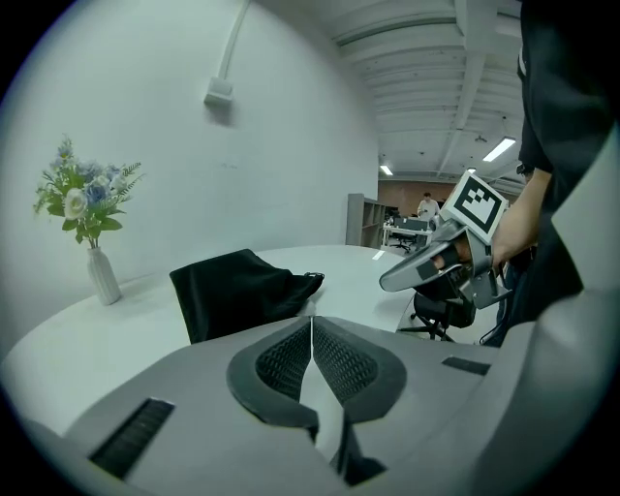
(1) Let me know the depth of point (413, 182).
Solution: Roughly 3.810 metres from the viewpoint.
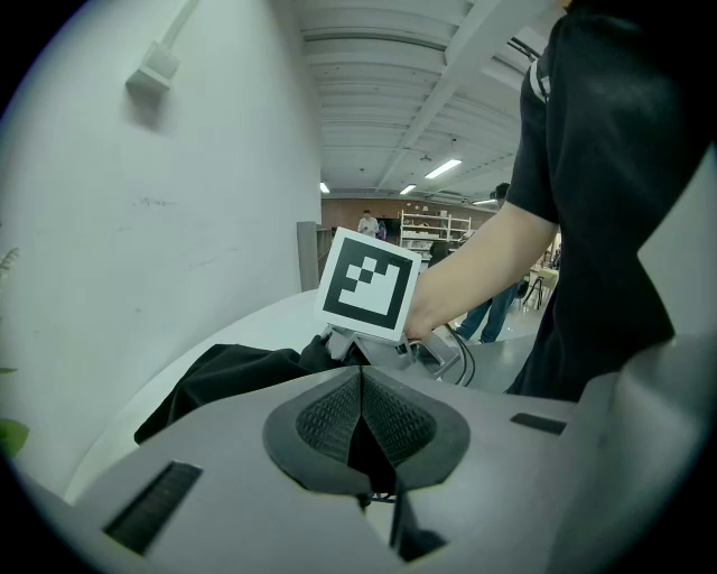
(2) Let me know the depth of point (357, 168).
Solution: Roughly 3.575 metres from the viewpoint.
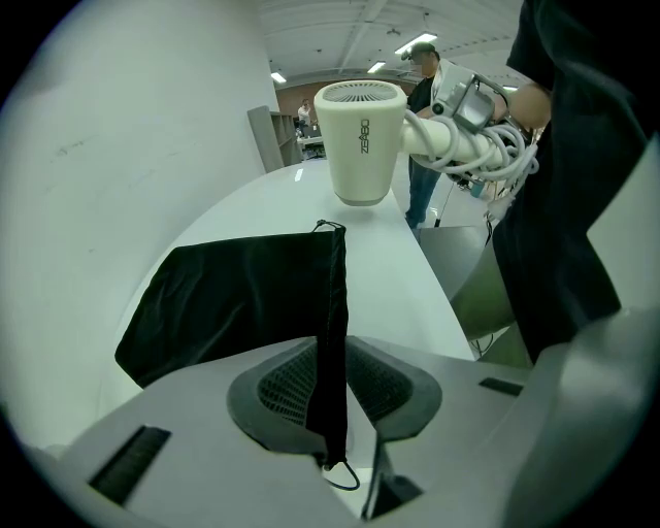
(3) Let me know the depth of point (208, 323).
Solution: Roughly 0.149 metres from the viewpoint.
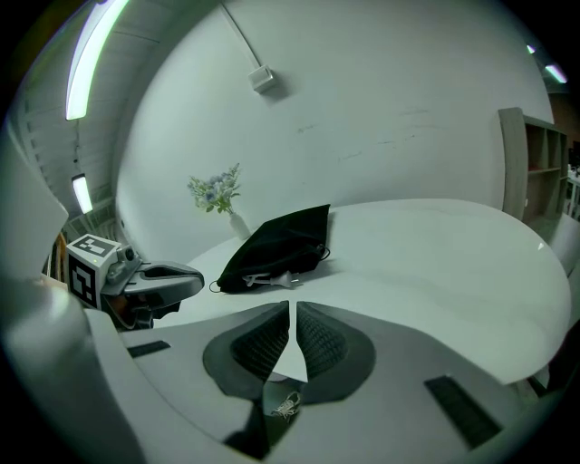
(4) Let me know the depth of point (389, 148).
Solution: Roughly 0.401 metres from the viewpoint.
